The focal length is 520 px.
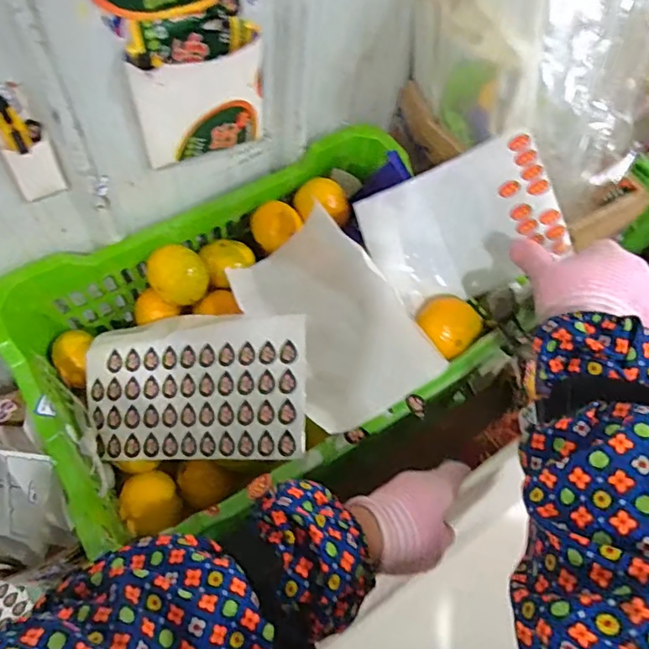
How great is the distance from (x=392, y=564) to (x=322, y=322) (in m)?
0.244

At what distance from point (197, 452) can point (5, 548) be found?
0.203m

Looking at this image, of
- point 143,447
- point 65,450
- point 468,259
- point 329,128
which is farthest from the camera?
point 329,128

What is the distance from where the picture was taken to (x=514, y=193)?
0.530 meters

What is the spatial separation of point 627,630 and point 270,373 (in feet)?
1.069

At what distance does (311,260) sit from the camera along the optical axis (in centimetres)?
55.2

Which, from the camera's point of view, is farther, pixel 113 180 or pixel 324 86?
pixel 324 86

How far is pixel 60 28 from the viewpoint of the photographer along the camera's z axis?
0.361 meters

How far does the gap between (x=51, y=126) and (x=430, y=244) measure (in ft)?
1.203

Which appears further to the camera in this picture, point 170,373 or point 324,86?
point 324,86

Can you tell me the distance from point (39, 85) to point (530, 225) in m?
0.445

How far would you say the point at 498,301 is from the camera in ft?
1.557

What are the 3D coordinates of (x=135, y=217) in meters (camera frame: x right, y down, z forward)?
(-0.202, -0.113, 0.554)

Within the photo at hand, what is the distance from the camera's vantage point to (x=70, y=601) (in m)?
0.305

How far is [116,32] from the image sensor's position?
39.6cm

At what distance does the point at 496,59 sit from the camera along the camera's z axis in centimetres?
49.9

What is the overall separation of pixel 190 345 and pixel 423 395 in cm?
23.1

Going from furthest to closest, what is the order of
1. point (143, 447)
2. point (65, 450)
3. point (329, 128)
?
point (329, 128) > point (143, 447) > point (65, 450)

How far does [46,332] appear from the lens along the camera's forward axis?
1.874 feet

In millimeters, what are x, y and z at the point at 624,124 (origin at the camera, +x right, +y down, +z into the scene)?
(287, -191, 509)

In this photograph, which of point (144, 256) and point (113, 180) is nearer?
point (113, 180)

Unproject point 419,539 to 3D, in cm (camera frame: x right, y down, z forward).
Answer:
(6.7, 15.4, 36.6)

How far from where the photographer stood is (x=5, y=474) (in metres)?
0.529
